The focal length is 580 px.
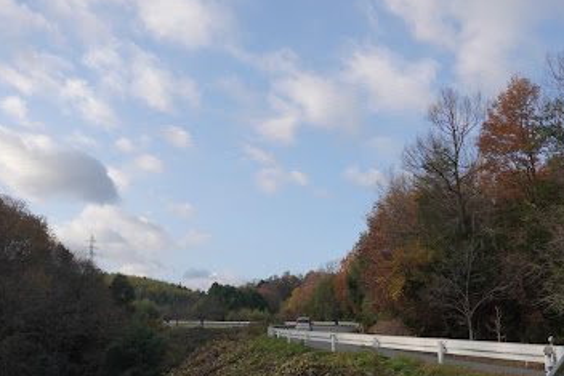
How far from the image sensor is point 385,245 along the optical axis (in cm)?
3441

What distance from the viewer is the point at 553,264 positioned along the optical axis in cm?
2644

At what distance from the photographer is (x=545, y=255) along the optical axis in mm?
26208

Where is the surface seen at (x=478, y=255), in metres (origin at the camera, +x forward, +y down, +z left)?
(30.68, 3.54, -10.17)

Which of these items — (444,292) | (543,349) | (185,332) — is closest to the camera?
(543,349)

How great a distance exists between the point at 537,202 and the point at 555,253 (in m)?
5.43

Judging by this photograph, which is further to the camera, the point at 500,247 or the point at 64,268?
the point at 64,268

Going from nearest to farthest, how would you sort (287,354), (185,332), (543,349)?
(543,349) < (287,354) < (185,332)

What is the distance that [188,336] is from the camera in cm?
4826

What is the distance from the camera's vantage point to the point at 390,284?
31.1 m

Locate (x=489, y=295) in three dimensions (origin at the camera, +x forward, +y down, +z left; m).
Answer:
(29.07, 5.34, -10.21)

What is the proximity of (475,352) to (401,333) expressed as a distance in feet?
65.4

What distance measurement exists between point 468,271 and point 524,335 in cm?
464

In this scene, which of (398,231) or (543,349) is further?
(398,231)

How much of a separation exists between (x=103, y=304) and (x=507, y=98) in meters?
33.8

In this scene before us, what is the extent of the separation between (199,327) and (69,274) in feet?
41.8

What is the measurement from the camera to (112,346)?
38.7 meters

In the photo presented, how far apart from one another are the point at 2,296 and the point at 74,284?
11.5m

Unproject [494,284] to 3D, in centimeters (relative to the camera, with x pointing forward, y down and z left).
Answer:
(3004, 494, -1078)

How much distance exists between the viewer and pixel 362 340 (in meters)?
18.8

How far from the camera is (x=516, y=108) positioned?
114 ft

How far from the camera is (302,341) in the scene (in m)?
22.8

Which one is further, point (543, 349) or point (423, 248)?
point (423, 248)
